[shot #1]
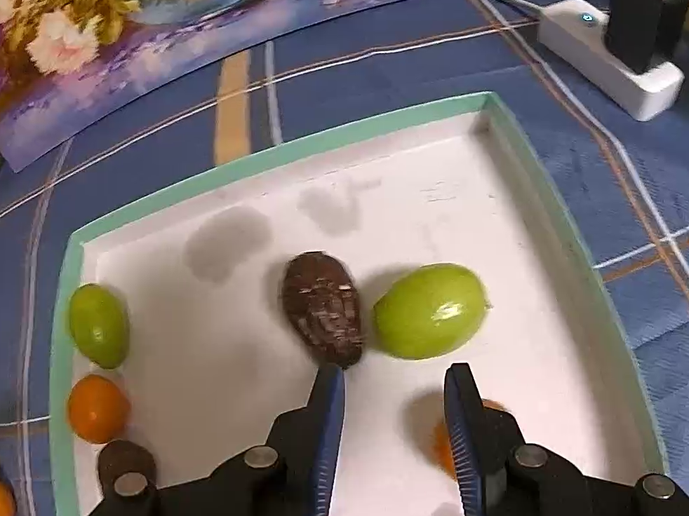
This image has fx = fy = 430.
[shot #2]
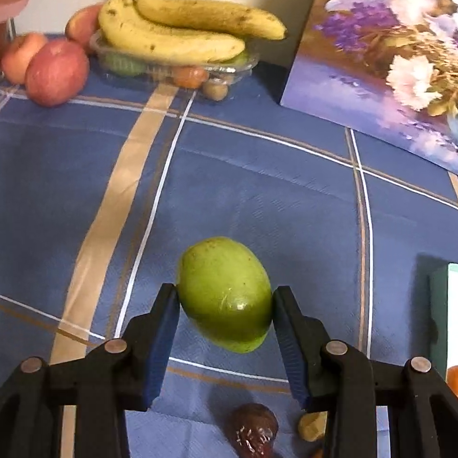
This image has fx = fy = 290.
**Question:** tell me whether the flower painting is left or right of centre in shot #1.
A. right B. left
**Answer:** B.

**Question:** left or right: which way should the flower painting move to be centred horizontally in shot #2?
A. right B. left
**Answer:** B.

